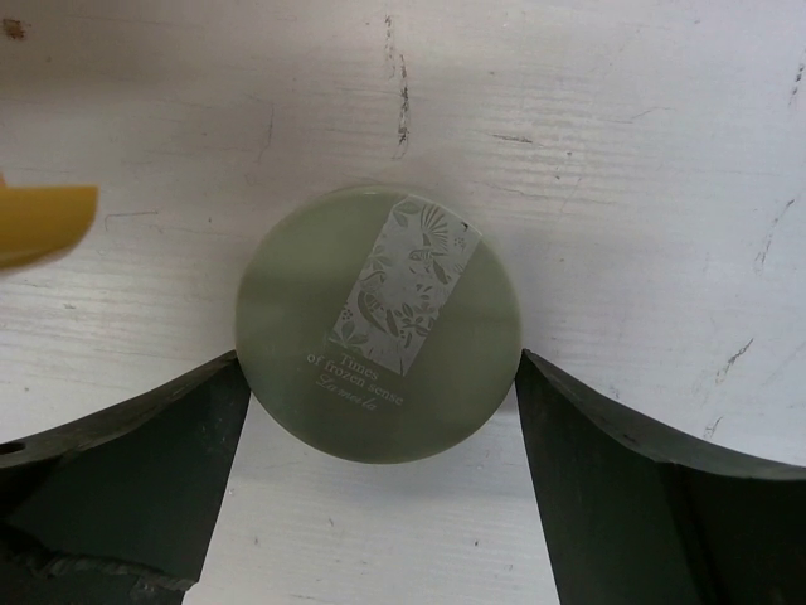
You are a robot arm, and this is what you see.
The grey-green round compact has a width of 0.072 m.
